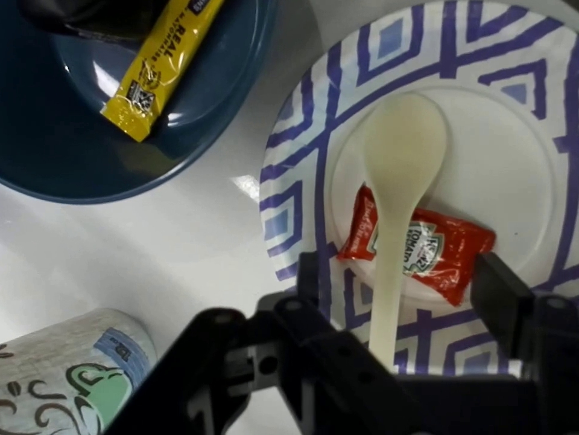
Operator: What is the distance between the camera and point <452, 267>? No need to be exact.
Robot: ~19 cm
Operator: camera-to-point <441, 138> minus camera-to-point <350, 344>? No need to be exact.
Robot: ~9 cm
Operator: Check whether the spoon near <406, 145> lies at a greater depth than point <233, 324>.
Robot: yes
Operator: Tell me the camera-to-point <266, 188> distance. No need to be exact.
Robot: ~19 cm
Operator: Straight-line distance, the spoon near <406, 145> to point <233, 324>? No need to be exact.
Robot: ~11 cm
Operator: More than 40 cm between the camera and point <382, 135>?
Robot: no
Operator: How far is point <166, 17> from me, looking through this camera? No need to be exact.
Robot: ~22 cm
